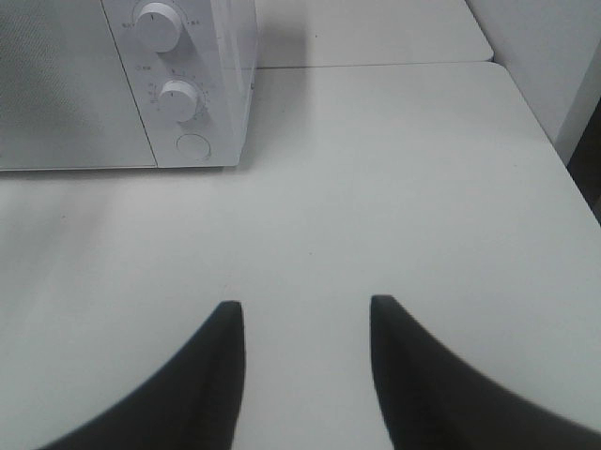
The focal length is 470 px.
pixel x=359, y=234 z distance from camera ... 47 centimetres
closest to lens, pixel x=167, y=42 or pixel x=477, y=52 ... pixel x=167, y=42
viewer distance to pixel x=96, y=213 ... 51 centimetres
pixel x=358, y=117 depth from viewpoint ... 61 centimetres
